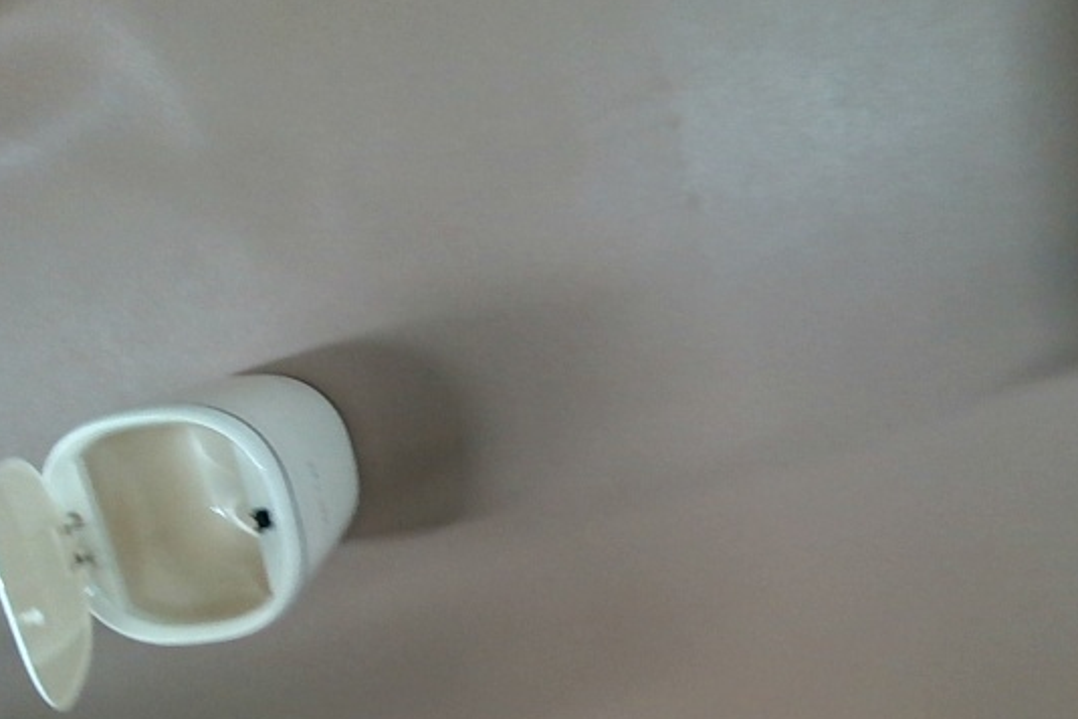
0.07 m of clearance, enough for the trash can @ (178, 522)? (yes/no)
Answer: No
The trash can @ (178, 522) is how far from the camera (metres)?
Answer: 0.491 m
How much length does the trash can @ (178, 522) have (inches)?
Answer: 8.1 in
